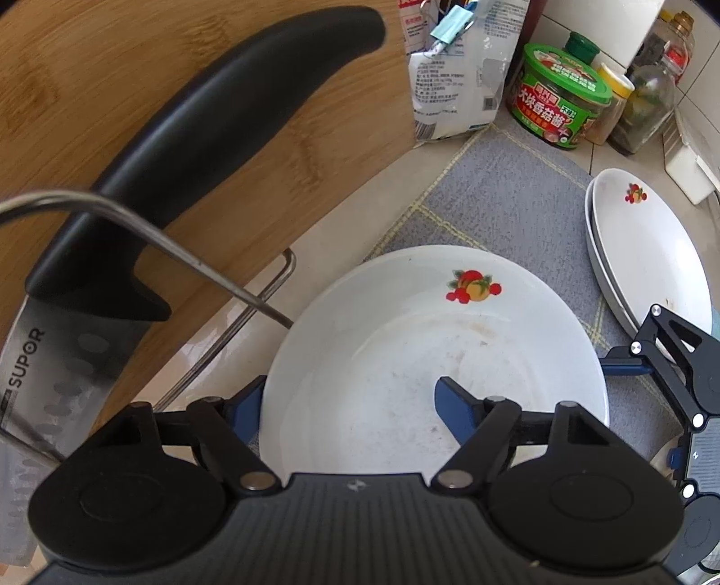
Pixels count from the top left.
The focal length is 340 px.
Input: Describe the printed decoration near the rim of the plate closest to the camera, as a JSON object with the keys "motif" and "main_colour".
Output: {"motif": "fruit", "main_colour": "red"}
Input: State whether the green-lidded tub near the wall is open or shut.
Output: shut
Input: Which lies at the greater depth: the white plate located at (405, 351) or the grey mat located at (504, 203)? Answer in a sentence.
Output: Of the white plate located at (405, 351) and the grey mat located at (504, 203), the more remote from the camera is the grey mat.
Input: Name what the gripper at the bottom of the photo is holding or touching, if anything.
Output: a white plate
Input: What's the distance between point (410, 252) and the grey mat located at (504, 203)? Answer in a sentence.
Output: A straight line from point (410, 252) to the grey mat located at (504, 203) would be 0.124m long.
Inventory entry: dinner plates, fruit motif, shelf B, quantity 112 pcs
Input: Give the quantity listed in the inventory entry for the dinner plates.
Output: 112 pcs
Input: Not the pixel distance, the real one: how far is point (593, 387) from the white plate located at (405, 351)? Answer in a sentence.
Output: The direct distance between point (593, 387) and the white plate located at (405, 351) works out to 0.104m.
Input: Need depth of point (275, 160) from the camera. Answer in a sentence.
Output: The distance from the camera to point (275, 160) is 0.111m.
